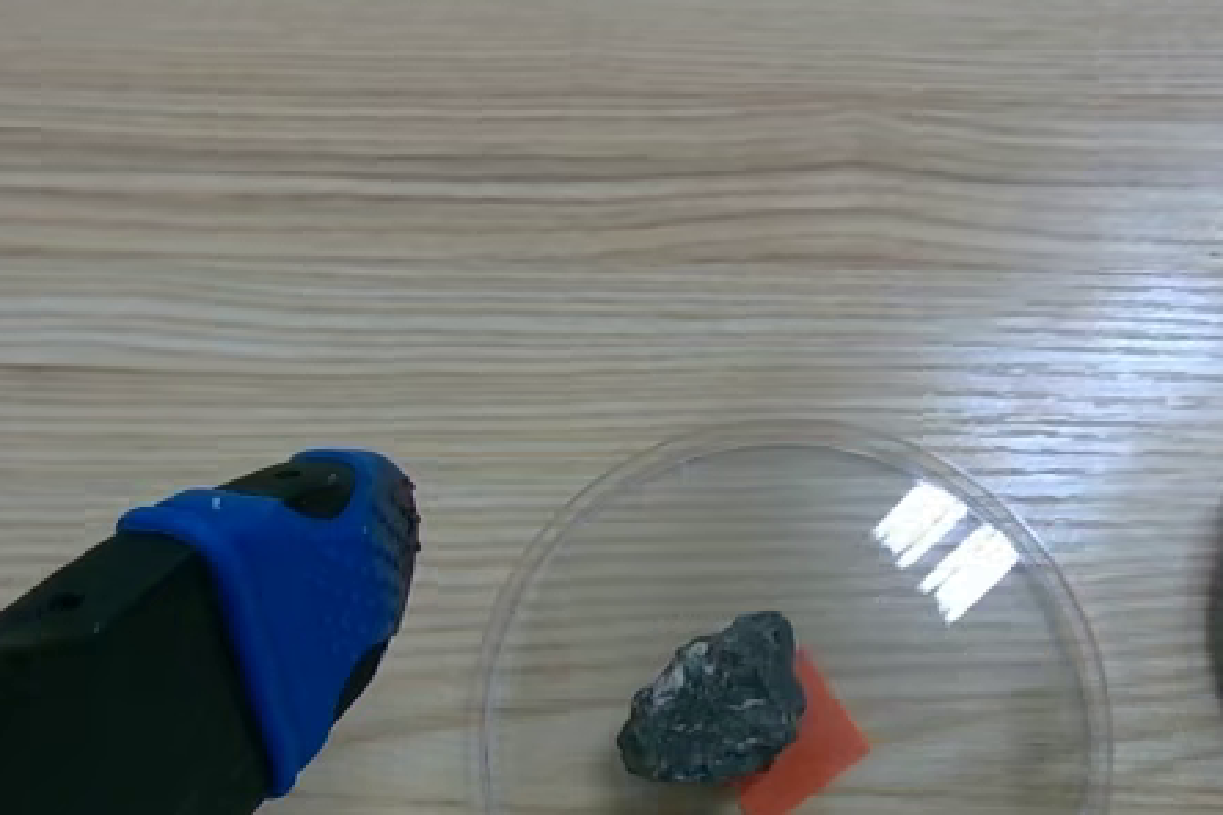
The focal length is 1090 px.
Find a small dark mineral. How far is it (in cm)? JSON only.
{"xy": [720, 714], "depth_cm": 14.8}
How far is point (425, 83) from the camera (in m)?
0.199
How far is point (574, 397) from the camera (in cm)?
18.2
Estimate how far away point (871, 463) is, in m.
0.179
